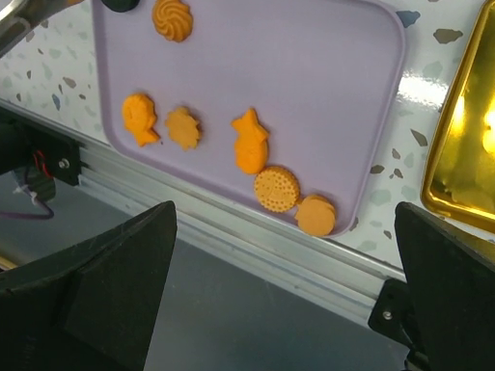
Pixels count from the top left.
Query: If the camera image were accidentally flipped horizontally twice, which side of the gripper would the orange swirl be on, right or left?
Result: left
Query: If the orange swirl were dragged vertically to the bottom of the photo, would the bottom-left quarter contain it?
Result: yes
